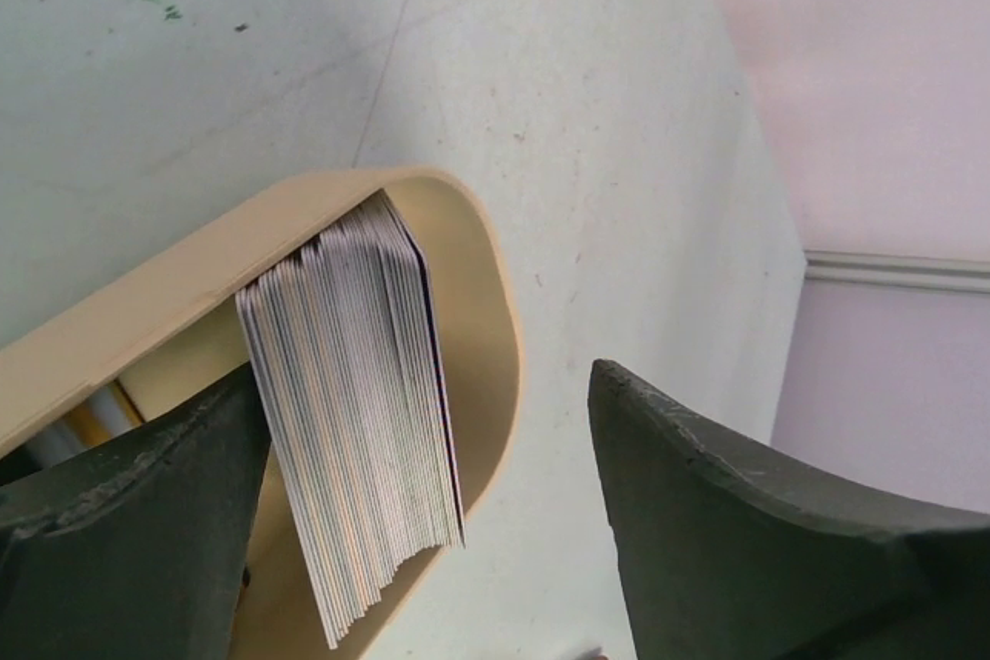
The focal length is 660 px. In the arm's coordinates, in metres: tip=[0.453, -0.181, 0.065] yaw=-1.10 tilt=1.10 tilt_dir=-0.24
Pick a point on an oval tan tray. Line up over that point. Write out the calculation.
Oval tan tray: pixel (142, 333)
Going straight down, the gripper lands at: (406, 370)
Error right in the picture ≈ -0.058 m
Error up in the picture ≈ 0.017 m
Picture right, in the arm's axes = (cos(yaw), sin(yaw)) = (cos(-1.10), sin(-1.10)) = (0.454, -0.891)
Picture up, in the arm's axes = (-sin(yaw), cos(yaw)) = (0.891, 0.454)
Move = error right × picture right + error up × picture up = -0.058 × (0.454, -0.891) + 0.017 × (0.891, 0.454) = (-0.011, 0.059) m
Goal = tip + move = (0.453, -0.181) + (-0.011, 0.059) = (0.442, -0.122) m
Length of the move = √((-0.011)² + 0.059²) = 0.060 m
Lined up already (within 0.02 m)? 0.060 ≥ 0.02, so no
